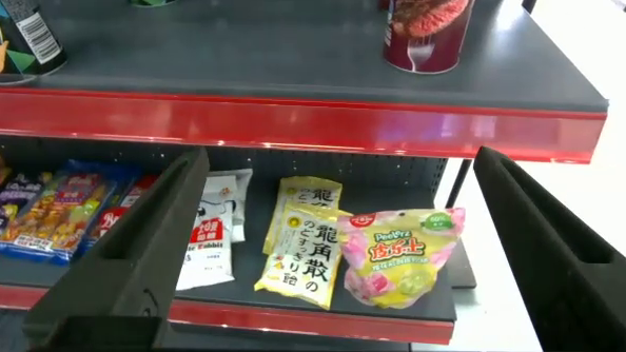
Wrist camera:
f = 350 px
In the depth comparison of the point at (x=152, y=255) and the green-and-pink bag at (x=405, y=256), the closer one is the point at (x=152, y=255).
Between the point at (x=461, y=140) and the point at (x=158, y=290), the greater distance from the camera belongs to the point at (x=461, y=140).
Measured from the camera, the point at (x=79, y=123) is 29.3 centimetres away.
